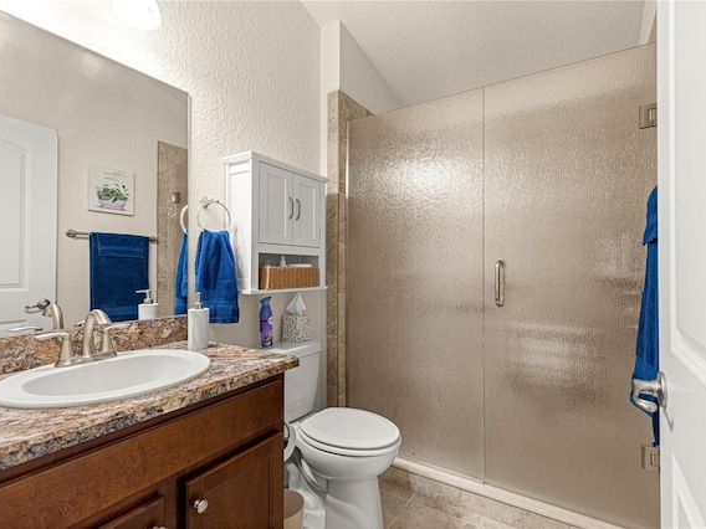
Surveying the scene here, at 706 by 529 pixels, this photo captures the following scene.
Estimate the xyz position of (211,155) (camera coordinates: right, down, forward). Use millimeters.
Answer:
(-588, -455, 1619)

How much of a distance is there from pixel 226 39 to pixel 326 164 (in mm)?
806

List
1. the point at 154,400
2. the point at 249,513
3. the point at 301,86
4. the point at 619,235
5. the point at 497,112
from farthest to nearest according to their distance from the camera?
the point at 301,86
the point at 497,112
the point at 619,235
the point at 249,513
the point at 154,400

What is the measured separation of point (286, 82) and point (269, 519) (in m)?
1.93

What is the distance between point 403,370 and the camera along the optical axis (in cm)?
209

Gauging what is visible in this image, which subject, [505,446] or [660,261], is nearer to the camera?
[660,261]

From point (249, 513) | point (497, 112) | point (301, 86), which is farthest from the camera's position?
point (301, 86)

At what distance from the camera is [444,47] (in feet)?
7.49

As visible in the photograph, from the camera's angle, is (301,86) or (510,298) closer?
(510,298)

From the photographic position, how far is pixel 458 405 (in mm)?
1913

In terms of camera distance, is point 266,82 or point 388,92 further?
point 388,92

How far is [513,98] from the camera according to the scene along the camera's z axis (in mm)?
1768

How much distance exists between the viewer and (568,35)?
2.08 m

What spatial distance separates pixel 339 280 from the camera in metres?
2.28

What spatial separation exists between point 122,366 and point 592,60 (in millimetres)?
2101

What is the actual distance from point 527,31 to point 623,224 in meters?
1.28

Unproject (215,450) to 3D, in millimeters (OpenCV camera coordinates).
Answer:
(-338, 459, 957)

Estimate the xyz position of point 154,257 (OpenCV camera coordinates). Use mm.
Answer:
(-717, -25, 1412)

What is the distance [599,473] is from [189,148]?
2140 millimetres

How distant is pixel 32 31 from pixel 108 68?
198 millimetres

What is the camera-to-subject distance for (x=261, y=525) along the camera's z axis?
1089 millimetres

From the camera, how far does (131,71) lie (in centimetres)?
134

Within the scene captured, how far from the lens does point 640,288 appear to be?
4.89ft
